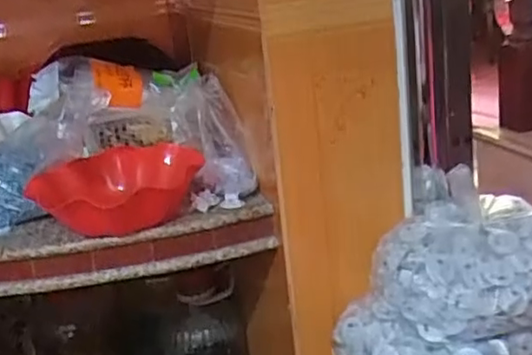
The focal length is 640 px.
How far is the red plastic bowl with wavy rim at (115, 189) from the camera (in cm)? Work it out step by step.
Endpoints: (41, 208), (205, 159)
True span ≈ 23.2 cm
Span in the image = √((205 − 41)² + (208 − 159)²) = 171 px
Depth = focal length × true span ÷ span in the image = 640 × 23.2 ÷ 171 = 86.8 cm
